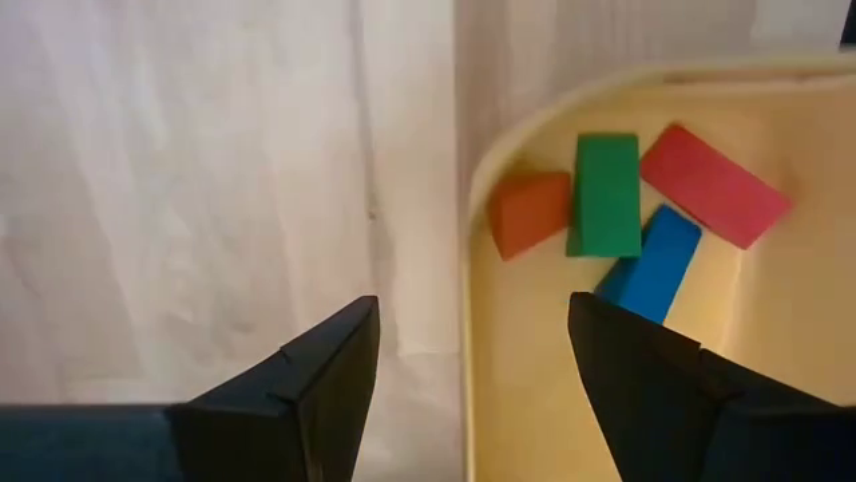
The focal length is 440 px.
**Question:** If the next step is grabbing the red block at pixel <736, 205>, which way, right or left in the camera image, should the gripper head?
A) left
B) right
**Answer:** B) right

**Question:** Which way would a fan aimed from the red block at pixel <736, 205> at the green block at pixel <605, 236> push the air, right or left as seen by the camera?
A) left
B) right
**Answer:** A) left

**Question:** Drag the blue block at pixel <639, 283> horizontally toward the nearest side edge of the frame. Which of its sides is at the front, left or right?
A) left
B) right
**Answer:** B) right

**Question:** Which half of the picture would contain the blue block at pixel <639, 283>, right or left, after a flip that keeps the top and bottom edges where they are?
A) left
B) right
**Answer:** A) left

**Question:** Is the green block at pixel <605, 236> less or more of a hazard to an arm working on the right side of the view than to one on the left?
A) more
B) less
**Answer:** A) more

